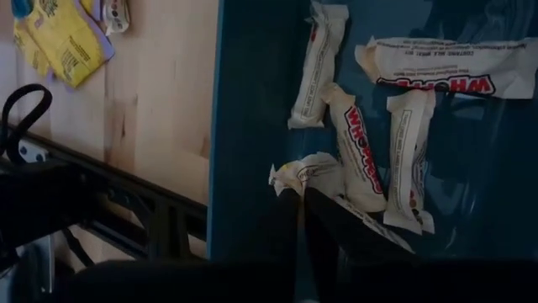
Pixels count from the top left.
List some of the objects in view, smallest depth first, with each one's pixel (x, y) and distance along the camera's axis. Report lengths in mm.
blue plastic tray: [482, 162], 145 mm
yellow candy wrapper: [74, 45], 254 mm
yellow candy wrapper: [36, 58], 287 mm

